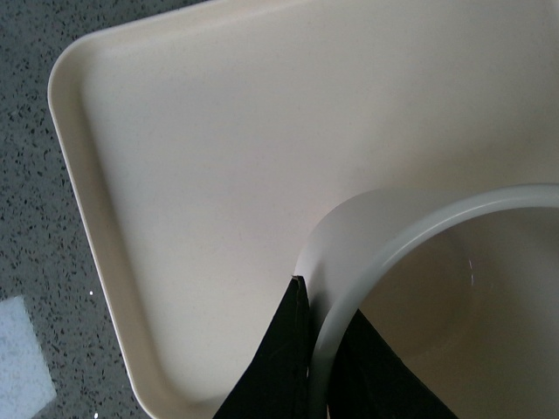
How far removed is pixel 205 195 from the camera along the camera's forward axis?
0.640 feet

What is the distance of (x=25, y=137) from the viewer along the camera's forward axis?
193mm

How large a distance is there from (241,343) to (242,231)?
0.062 metres

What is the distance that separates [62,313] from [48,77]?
13.3cm

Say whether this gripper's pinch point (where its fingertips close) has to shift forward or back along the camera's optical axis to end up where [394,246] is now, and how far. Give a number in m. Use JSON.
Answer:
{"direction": "back", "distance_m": 0.036}

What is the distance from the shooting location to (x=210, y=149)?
0.644 ft

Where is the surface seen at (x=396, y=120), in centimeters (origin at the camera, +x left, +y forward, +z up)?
(-6.8, 20.0, 5.4)

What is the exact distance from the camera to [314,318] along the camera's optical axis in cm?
8.0

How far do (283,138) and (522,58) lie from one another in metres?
0.150

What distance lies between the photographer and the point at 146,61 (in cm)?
19.7

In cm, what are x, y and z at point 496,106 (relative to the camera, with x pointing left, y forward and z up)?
(-12.8, 20.2, 6.4)

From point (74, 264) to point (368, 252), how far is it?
7.02 inches

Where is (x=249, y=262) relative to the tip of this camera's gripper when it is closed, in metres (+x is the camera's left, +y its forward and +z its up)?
(0.025, 0.093, -0.005)

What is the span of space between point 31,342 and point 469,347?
221 millimetres

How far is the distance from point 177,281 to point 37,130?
0.380 ft

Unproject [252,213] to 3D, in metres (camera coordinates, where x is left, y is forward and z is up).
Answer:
(0.014, 0.195, 0.001)

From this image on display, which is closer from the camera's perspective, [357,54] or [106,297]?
[106,297]

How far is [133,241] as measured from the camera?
193mm

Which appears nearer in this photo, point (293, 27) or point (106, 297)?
point (106, 297)

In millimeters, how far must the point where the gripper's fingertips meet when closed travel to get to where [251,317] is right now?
101

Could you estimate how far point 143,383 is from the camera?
0.181 m

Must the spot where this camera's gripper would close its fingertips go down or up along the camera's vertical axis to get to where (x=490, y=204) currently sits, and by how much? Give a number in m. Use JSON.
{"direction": "up", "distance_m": 0.023}

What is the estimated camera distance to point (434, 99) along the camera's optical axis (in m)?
0.201

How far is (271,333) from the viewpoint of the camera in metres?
0.074
